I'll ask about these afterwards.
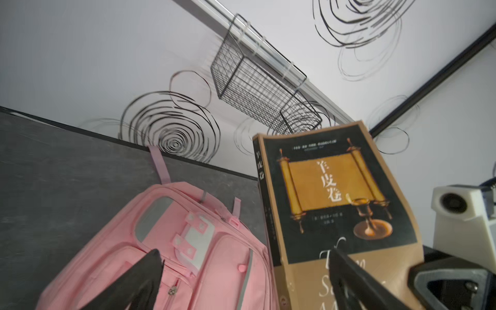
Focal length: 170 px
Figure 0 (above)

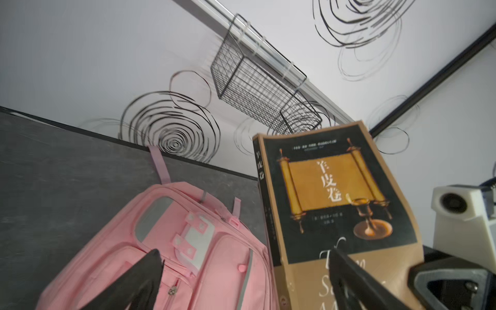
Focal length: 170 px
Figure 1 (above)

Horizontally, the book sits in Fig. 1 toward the right.
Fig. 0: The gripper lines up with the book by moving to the right.
